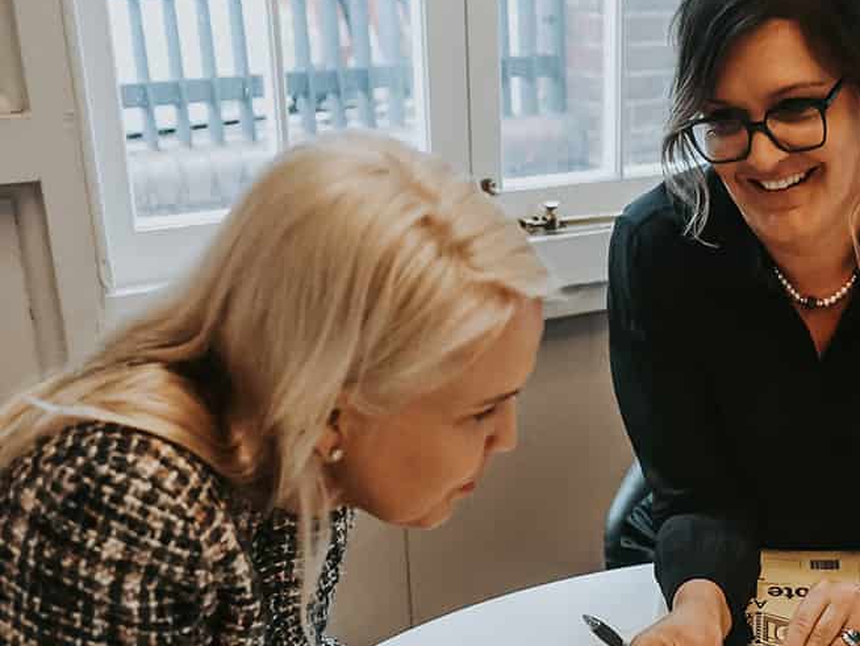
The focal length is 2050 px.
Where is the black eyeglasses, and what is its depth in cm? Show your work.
Pixel: (775, 125)
Edges: (692, 144), (826, 115)
Size in pixels = √((826 - 692)² + (144 - 115)²) = 137 px
True size ≈ 11.8 cm
Depth = focal length · true size / size in pixels = 2050 · 11.8 / 137 = 176.6 cm
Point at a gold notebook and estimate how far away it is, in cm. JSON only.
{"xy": [787, 601], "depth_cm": 176.3}
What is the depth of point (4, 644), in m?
1.283
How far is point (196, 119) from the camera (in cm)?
203.7
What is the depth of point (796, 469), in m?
1.897
